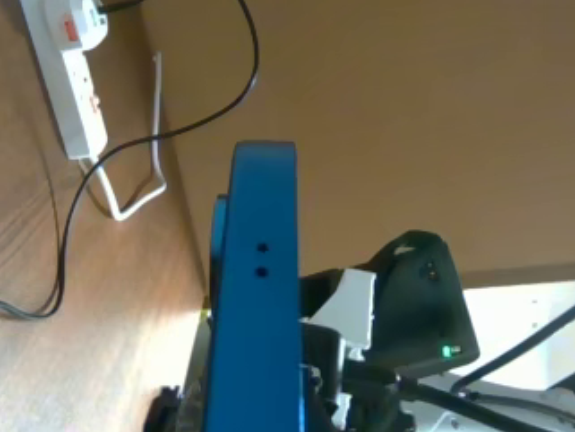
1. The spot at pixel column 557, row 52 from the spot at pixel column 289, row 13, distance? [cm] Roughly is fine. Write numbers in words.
forty centimetres
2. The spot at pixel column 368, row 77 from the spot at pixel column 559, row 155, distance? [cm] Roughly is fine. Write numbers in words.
thirty-three centimetres
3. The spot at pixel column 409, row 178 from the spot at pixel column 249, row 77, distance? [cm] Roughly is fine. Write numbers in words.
thirty centimetres
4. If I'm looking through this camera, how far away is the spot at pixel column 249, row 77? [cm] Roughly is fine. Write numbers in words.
ninety centimetres
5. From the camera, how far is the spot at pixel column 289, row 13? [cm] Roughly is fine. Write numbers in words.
eighty-five centimetres
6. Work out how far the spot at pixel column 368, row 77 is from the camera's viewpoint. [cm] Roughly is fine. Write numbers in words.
eighty-eight centimetres
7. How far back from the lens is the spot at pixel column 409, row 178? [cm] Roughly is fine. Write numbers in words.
ninety-five centimetres
